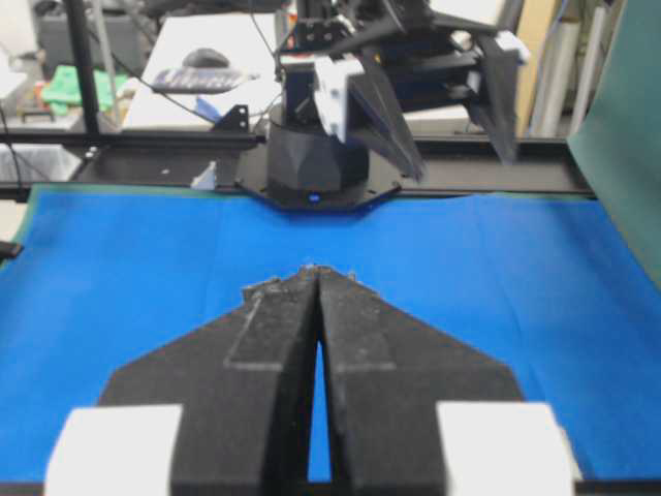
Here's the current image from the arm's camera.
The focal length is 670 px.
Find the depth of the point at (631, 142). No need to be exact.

That's 30 inches.

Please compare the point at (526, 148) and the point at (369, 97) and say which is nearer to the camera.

Looks like the point at (369, 97).

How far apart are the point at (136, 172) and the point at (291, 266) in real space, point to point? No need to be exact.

They're about 12 inches apart.

